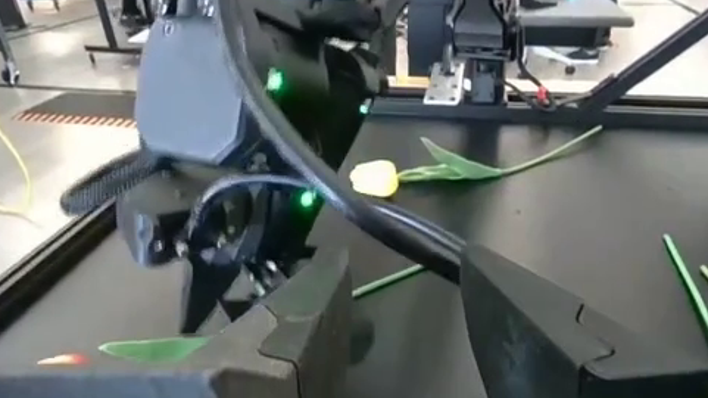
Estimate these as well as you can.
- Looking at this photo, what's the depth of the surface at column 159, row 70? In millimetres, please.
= 191
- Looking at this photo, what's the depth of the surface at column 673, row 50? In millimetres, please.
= 555
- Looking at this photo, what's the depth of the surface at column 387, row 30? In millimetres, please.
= 235
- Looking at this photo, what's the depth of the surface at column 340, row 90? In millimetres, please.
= 238
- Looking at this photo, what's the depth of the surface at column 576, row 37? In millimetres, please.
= 920
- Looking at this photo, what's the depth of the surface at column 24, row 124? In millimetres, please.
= 2922
